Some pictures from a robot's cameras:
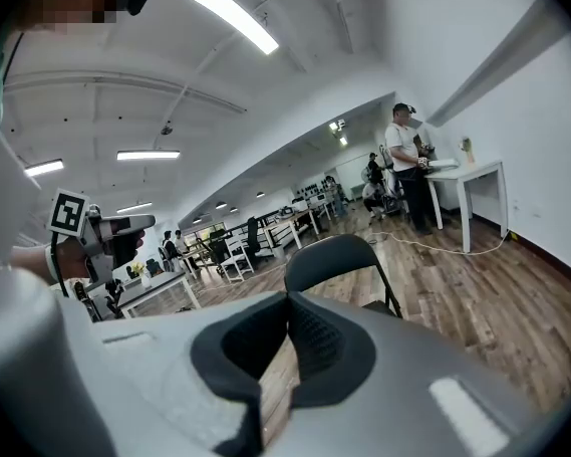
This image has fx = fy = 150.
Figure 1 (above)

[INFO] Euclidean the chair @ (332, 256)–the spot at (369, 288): 0.98 metres
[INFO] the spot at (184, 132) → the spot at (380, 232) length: 4.93 metres
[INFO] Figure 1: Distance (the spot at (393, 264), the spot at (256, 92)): 3.98 metres
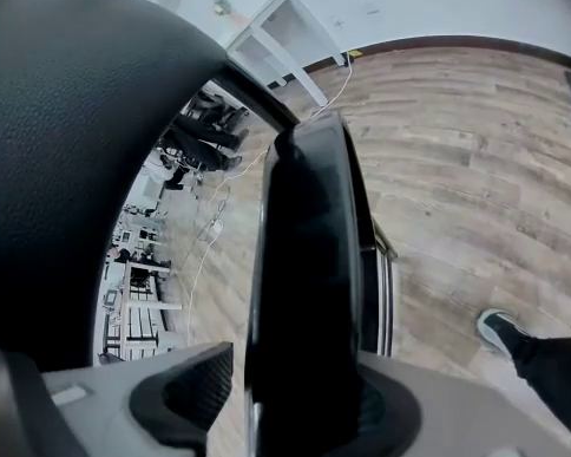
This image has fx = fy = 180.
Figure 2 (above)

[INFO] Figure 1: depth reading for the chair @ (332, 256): 0.71 metres
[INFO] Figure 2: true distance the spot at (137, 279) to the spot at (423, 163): 4.43 metres
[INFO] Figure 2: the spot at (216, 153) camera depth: 2.02 metres
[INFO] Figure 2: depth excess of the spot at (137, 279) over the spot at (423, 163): 2.17 metres
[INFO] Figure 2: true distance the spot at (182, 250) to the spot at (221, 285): 1.52 metres
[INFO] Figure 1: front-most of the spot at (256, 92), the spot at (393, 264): the spot at (393, 264)
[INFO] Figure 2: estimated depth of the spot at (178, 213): 3.37 metres
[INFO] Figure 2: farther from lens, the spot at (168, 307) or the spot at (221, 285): the spot at (168, 307)
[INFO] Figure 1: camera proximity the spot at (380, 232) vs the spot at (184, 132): the spot at (380, 232)
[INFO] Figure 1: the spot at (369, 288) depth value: 1.33 metres
